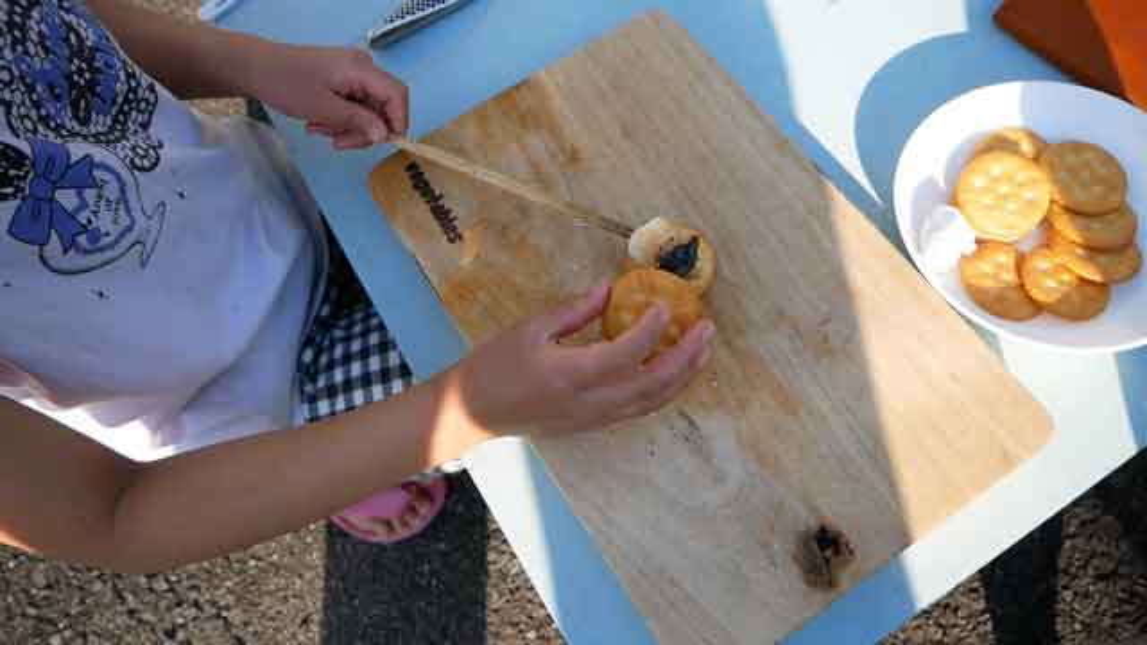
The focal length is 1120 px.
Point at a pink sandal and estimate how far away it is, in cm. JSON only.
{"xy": [393, 513], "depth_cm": 86.4}
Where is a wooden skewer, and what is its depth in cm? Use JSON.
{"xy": [513, 187], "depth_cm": 58.6}
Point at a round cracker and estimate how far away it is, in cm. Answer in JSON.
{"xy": [1002, 196], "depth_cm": 55.6}
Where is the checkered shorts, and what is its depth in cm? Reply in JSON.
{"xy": [348, 352], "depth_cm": 68.2}
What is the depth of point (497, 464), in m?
0.568
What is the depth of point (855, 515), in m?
0.536
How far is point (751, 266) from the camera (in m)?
0.582
